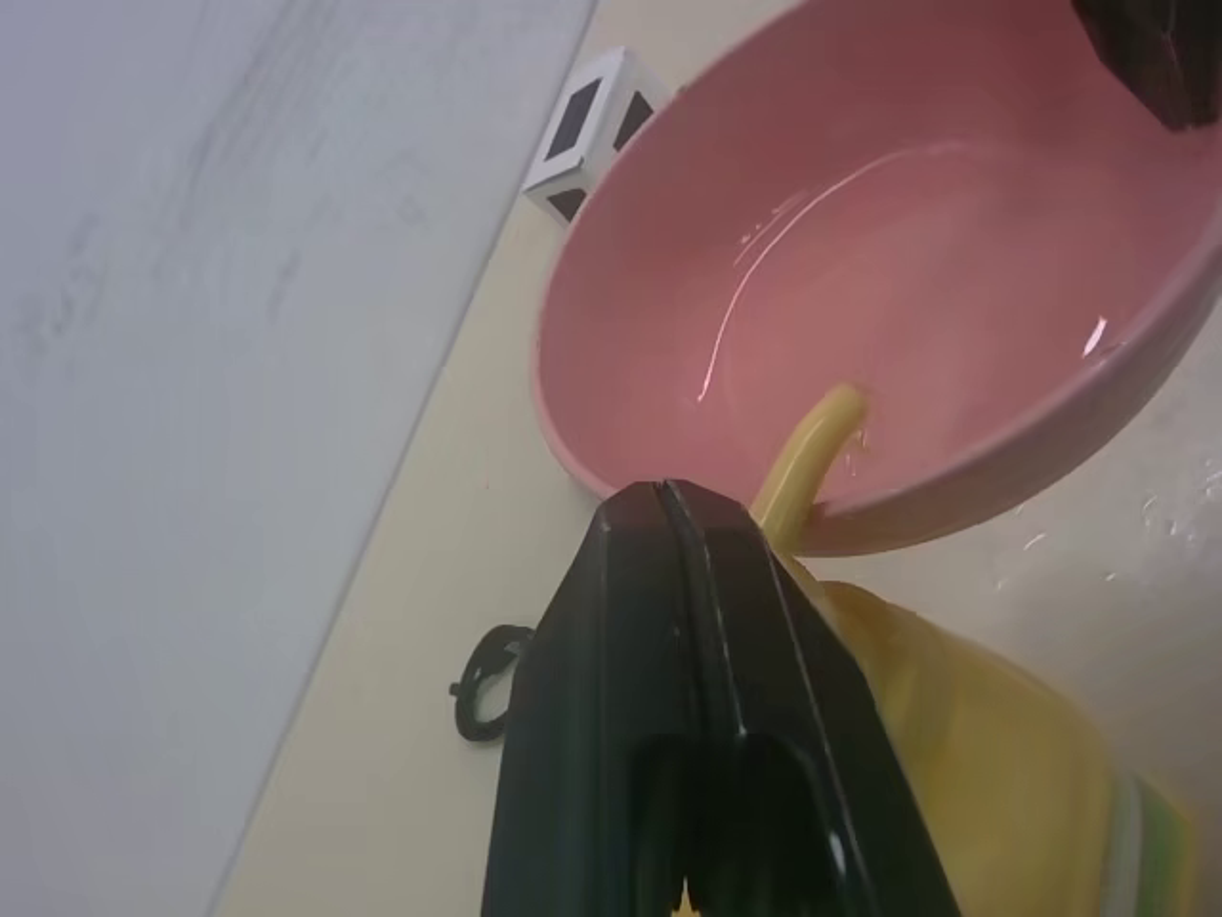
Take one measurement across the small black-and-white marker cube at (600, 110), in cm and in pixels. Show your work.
Physical size ~ 11.8 cm
Edges: (530, 198), (638, 64)
Size in pixels = sqrt((638 - 530)**2 + (198 - 64)**2) = 172 px
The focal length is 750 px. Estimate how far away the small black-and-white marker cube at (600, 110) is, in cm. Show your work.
Distance from the camera = focal length * physical size / size in pixels = 750 * 11.8 / 172 = 51.5 cm
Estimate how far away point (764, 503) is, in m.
0.108
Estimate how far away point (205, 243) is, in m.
0.537
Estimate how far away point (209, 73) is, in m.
0.537
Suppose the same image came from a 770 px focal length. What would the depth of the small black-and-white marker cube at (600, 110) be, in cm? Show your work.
Distance from the camera = focal length * physical size / size in pixels = 770 * 11.8 / 172 = 52.8 cm
